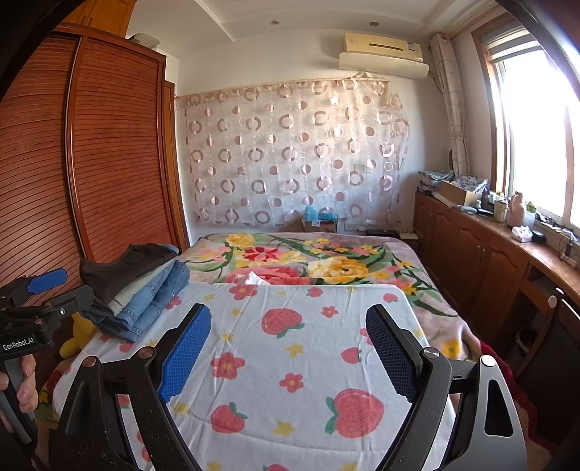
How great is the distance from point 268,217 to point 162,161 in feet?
3.839

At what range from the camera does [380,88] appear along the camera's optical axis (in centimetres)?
153.3

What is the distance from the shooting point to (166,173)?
1204 millimetres

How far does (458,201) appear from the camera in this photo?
1.277m

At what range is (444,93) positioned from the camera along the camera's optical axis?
1.254 m

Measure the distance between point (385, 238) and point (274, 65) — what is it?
5.902 feet

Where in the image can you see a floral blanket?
[326,261]

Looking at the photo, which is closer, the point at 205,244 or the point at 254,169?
the point at 205,244

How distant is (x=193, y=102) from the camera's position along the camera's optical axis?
178.4 cm

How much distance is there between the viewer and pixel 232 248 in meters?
1.326

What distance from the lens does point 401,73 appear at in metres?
1.390

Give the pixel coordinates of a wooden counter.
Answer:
(544, 254)

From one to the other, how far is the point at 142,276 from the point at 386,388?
46.6 centimetres

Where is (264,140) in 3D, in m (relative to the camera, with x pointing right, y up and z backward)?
(-0.199, 0.988, -1.880)

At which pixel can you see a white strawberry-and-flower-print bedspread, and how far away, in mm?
[290,344], 342 mm

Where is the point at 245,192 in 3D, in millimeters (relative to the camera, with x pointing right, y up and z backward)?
(-378, 550, -2084)

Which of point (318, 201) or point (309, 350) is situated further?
point (318, 201)

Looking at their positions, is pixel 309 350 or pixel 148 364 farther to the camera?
pixel 309 350

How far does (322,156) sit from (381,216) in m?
0.764

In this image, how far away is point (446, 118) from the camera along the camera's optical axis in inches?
59.16
